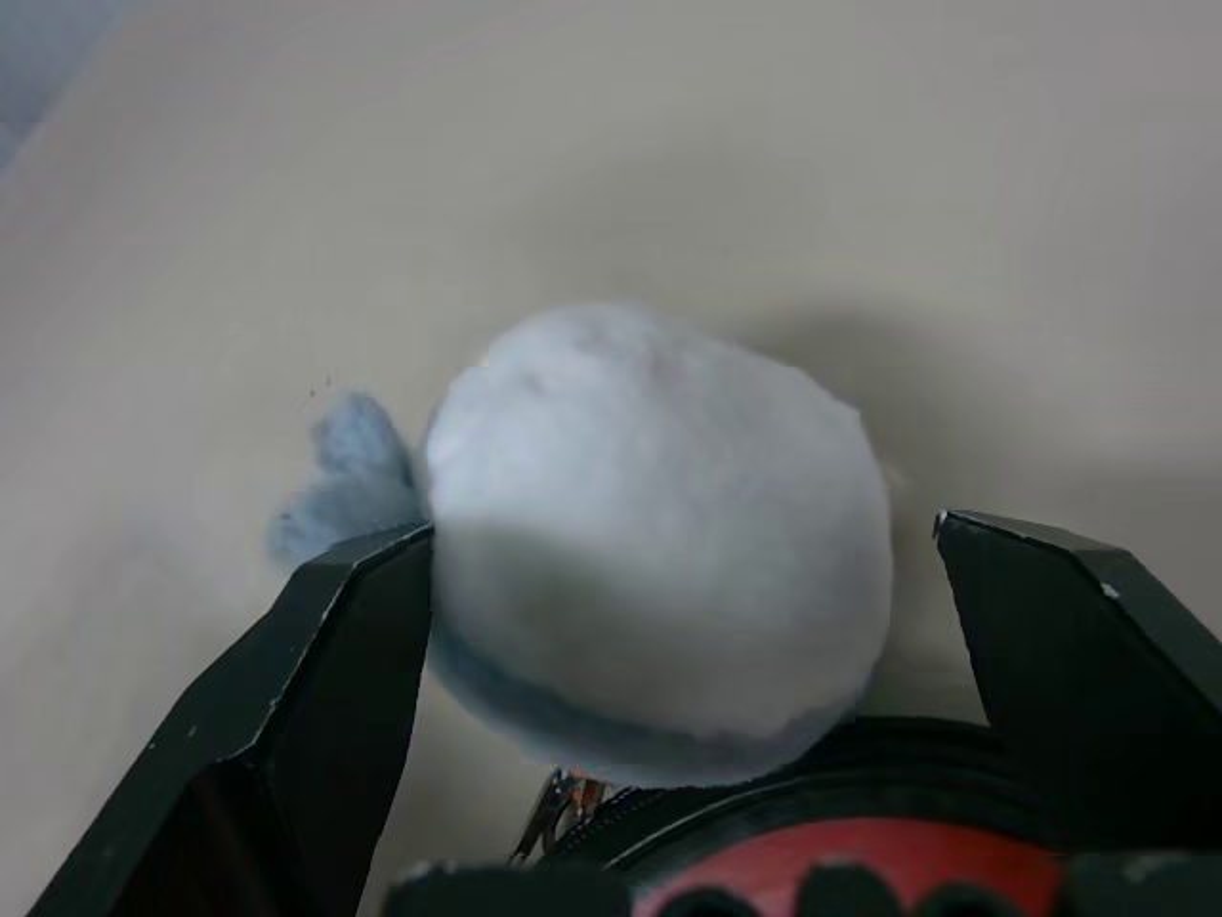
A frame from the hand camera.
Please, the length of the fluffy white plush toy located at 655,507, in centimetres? About 9.3 centimetres.
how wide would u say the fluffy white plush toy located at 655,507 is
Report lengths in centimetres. About 5.8 centimetres.
